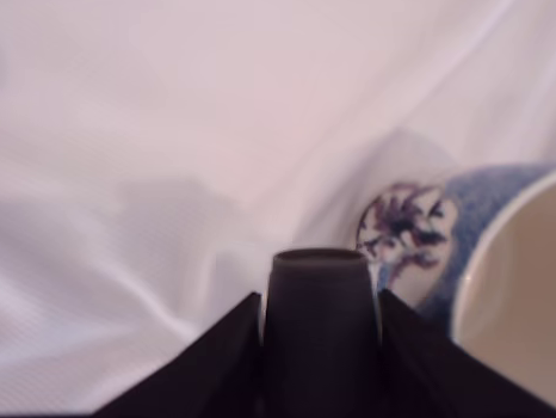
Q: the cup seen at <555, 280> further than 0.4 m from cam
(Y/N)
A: N.
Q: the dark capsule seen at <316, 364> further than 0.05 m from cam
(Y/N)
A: Y.
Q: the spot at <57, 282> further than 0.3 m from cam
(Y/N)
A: N.
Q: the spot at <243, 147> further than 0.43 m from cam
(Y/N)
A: N.
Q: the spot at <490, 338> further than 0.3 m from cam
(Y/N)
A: N.
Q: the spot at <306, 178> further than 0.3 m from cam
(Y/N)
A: N.
